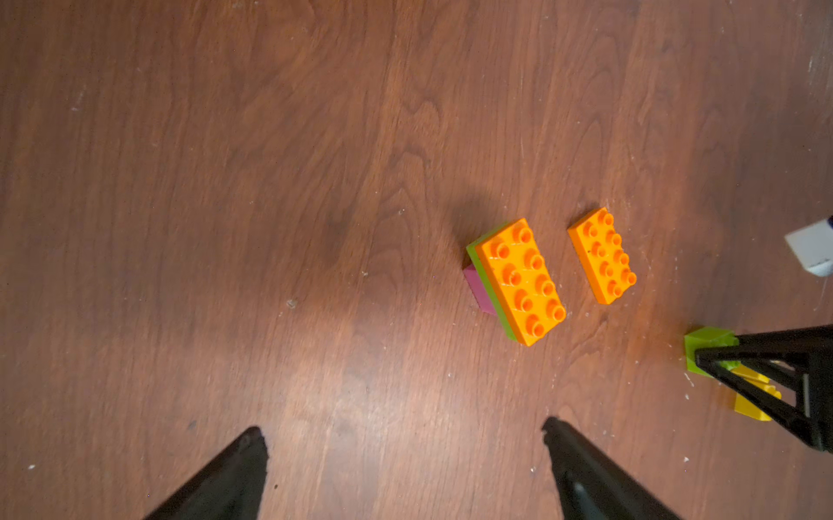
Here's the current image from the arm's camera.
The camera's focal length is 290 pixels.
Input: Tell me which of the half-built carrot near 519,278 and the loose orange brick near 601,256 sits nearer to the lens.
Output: The half-built carrot
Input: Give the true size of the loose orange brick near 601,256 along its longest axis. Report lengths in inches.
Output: 2.5 in
